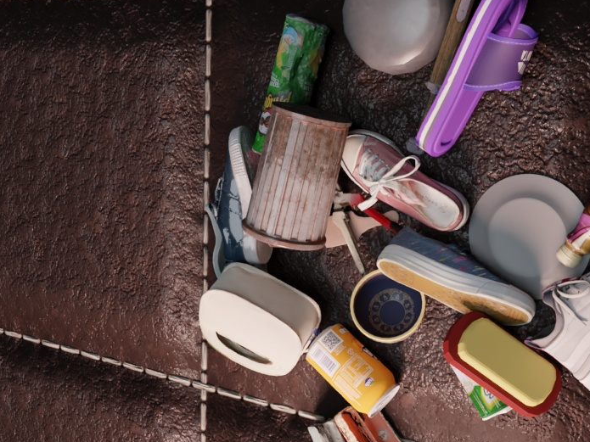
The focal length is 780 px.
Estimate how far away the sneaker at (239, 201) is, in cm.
127.7
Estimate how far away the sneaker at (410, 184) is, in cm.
114.3
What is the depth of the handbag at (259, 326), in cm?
127.9
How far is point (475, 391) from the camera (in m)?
1.09
